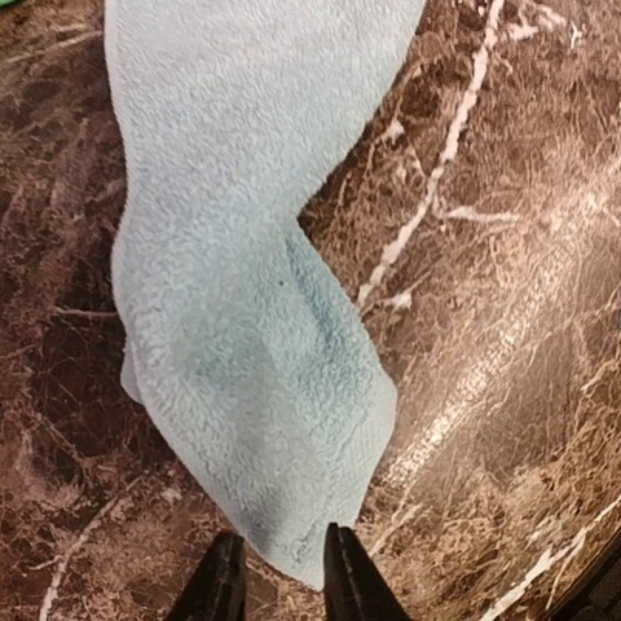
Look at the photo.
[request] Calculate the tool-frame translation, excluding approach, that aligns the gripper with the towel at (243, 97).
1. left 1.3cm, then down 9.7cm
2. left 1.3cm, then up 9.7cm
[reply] 2
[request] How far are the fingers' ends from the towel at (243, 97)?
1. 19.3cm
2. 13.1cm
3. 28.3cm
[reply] 2
